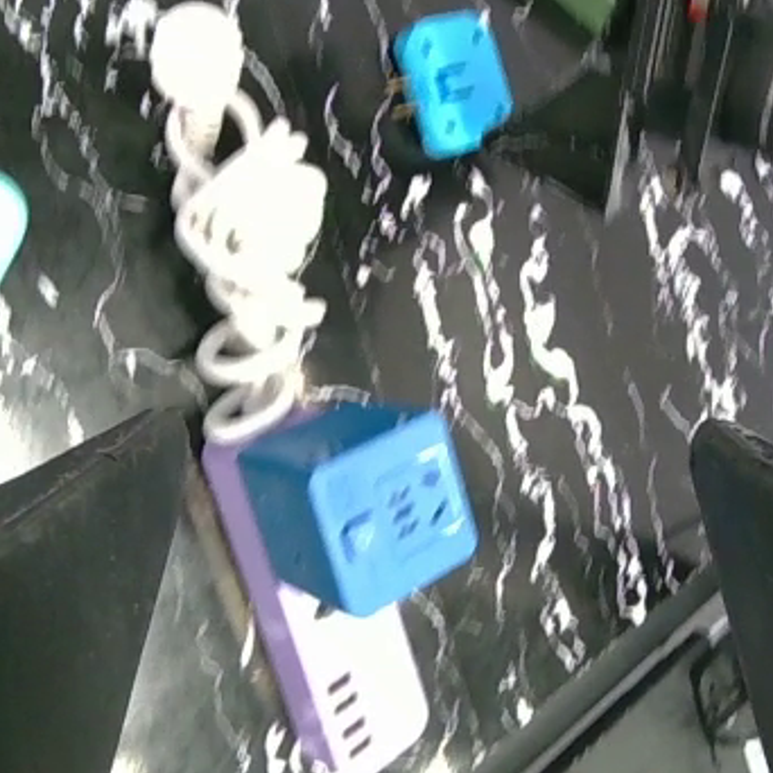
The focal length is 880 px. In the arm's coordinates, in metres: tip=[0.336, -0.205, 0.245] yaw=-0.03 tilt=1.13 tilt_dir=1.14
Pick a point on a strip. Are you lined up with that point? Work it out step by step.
Strip: at (346, 697)
Where the gripper would land if lowered vertically: (40, 423)
Offset right in the image ≈ 0.120 m
Offset up in the image ≈ -0.111 m
Image right, in the arm's axes = (cos(yaw), sin(yaw)) = (cos(-0.03), sin(-0.03)) = (1.000, -0.030)
Image up, in the arm's axes = (-sin(yaw), cos(yaw)) = (0.030, 1.000)
Move = offset right · image right + offset up · image up = 0.120 · (1.000, -0.030) + (-0.111) · (0.030, 1.000) = (0.117, -0.115) m
New position = tip + move = (0.336, -0.205) + (0.117, -0.115) = (0.453, -0.320) m
Length of the move = √(0.117² + (-0.115)²) = 0.164 m
Lined up (within 0.02 m)? 0.164 ≥ 0.02, so no
